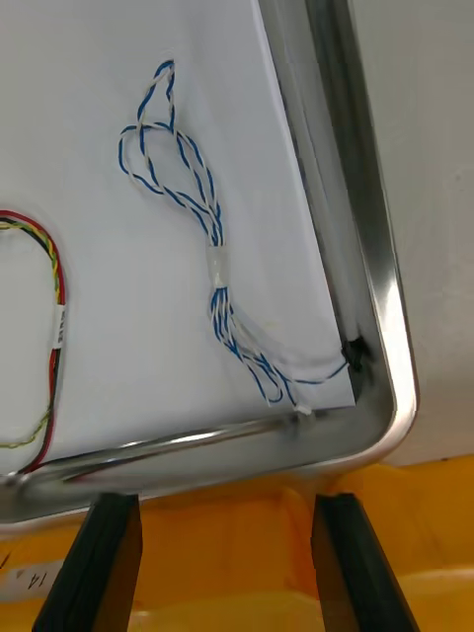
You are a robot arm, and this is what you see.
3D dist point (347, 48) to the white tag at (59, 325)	16.2 cm.
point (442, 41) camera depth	13.4 cm.
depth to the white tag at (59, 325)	18.9 cm.
